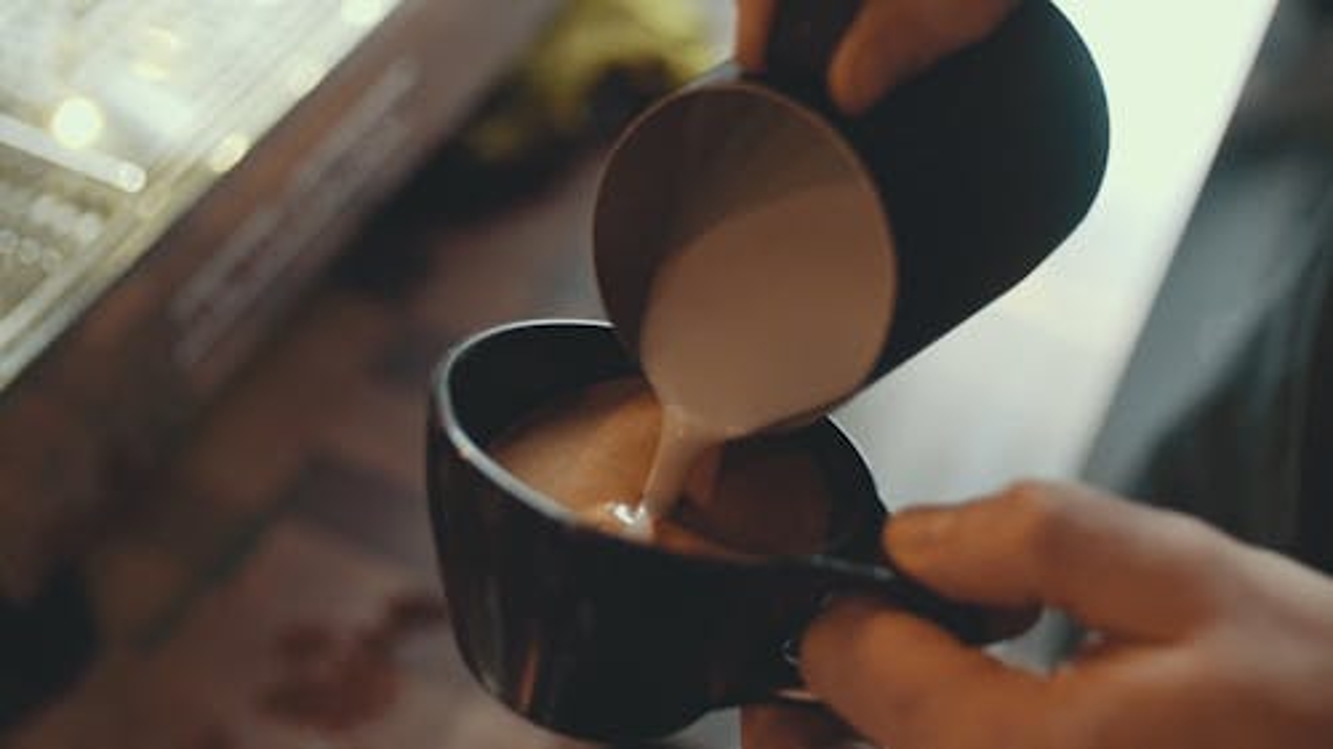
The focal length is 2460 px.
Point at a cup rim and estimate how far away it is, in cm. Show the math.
Pixel: (550, 505)
Opposite edges: (433, 393), (854, 563)
Apparent size = √((854 − 433)² + (563 − 393)²) = 454 px
Physical size ≈ 9.1 cm
Depth = focal length × physical size ÷ apparent size = 2460 × 9.1 ÷ 454 = 49.3 cm
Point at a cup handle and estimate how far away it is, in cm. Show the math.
Pixel: (915, 601)
Opposite edges: (809, 563), (1017, 633)
Apparent size = √((1017 − 809)² + (633 − 563)²) = 219 px
Physical size ≈ 4.2 cm
Depth = focal length × physical size ÷ apparent size = 2460 × 4.2 ÷ 219 = 47.2 cm
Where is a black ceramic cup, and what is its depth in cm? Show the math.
Pixel: (606, 587)
Opposite edges: (430, 475), (974, 641)
Apparent size = √((974 − 430)² + (641 − 475)²) = 569 px
Physical size ≈ 11.7 cm
Depth = focal length × physical size ÷ apparent size = 2460 × 11.7 ÷ 569 = 50.6 cm
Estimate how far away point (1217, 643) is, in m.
0.45
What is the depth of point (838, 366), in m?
0.50
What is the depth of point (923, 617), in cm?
47.2
